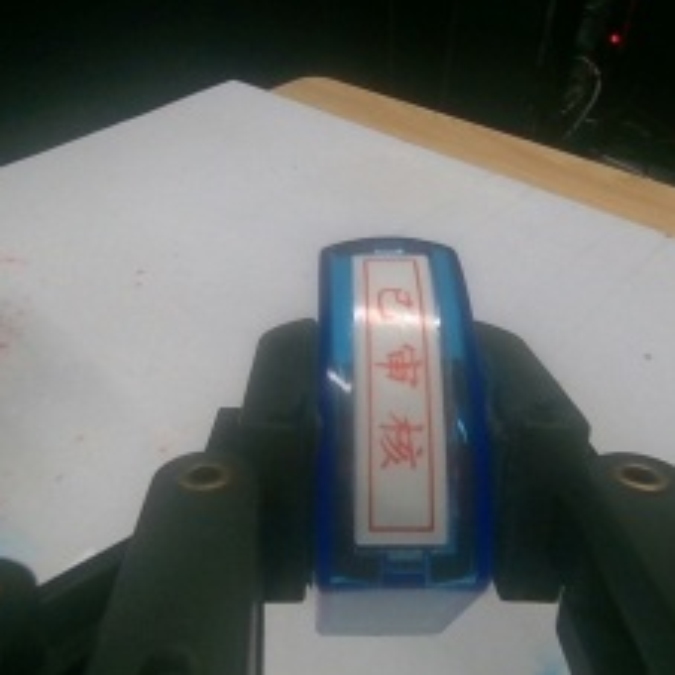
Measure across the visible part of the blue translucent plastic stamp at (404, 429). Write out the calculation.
Real size ~ 5.8 cm
Endpoints: (404, 239), (404, 631)
Size in the image = 631 - 239 = 392 px
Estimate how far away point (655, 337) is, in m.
0.31
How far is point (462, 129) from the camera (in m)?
0.53
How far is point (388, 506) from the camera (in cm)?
8.1
